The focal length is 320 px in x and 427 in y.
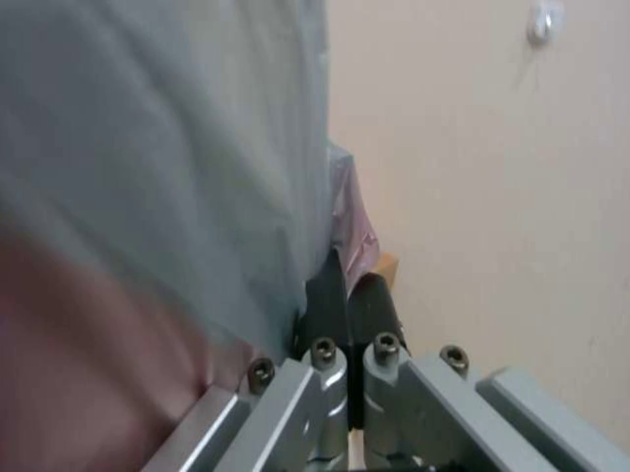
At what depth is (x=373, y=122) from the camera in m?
0.684

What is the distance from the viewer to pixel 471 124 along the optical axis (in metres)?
0.616

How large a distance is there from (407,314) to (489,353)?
0.162 meters

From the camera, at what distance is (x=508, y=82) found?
1.938 ft

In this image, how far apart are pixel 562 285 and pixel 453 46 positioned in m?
0.392

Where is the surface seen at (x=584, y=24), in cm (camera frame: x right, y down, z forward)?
(46.2, -27.7, 54.5)

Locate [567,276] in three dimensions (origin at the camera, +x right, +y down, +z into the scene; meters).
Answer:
(0.453, 0.051, 0.569)

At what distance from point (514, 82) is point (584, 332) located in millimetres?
360

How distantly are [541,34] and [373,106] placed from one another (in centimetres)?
31.1

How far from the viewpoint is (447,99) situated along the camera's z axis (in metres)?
0.630

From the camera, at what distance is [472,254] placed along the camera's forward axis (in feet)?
2.048

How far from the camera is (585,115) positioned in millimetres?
551

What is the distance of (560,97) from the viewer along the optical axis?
562 millimetres

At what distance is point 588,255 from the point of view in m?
0.557
